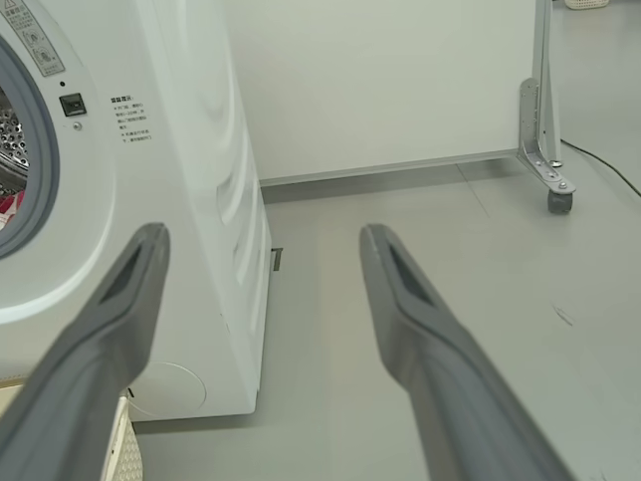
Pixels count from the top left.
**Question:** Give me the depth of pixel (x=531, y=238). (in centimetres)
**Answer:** Around 98.6 cm.

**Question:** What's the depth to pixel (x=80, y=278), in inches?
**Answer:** Around 20.5 in.

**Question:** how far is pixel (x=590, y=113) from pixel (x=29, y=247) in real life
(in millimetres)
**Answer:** Around 1478 mm.

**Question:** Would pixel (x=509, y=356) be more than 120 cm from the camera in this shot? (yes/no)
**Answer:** No.

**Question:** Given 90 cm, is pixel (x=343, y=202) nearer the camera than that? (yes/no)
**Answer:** No.

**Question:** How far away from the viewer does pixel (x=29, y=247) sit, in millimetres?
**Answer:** Around 512 mm.

